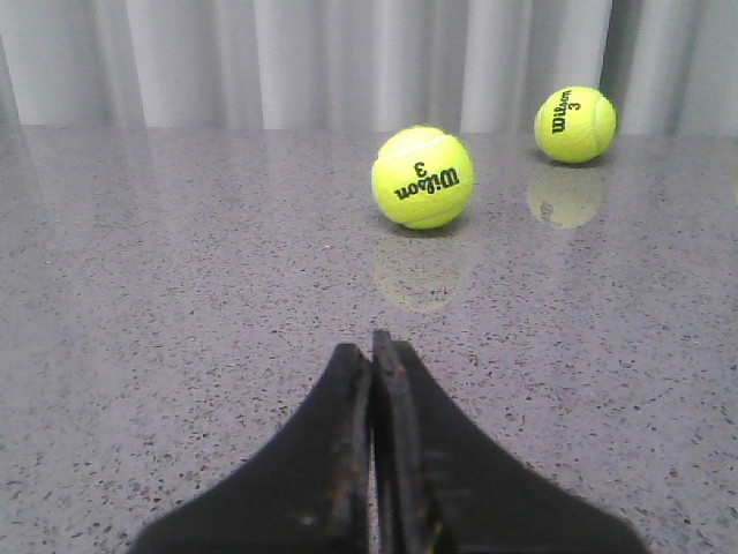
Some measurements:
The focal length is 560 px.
what depth is the point at (706, 49) at
(Unit: millimetres) Reply in plain English.
That's 600 mm.
From where the camera stands, is the point at (629, 107) or the point at (308, 421) closer? Reply in plain English.
The point at (308, 421) is in front.
Estimate the camera's range to the point at (121, 337). (Unit: millimetres) Reply in plain English.
Roughly 273 mm from the viewpoint.
